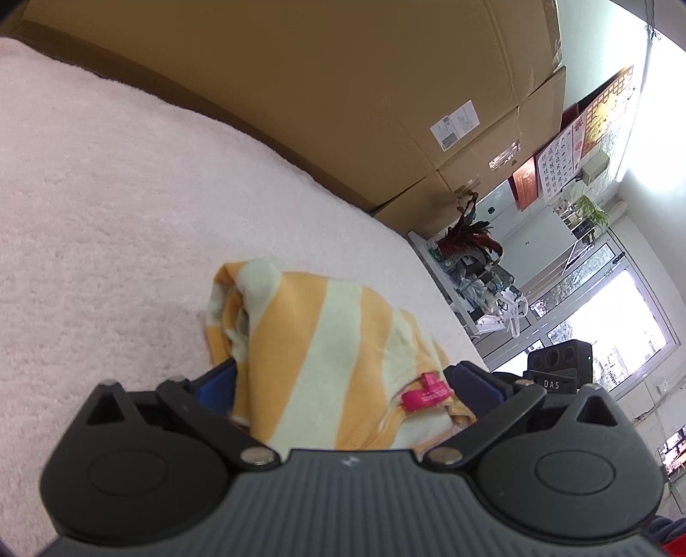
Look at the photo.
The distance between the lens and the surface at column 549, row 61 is 16 inches.
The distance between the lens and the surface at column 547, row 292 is 82 inches.
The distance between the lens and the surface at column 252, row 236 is 9 inches.
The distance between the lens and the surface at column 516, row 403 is 3 inches.
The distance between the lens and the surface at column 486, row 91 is 17 inches.
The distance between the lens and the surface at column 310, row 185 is 16 inches.
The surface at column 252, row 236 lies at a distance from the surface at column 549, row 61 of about 24 inches.
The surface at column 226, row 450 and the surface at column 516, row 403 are 3 inches apart.
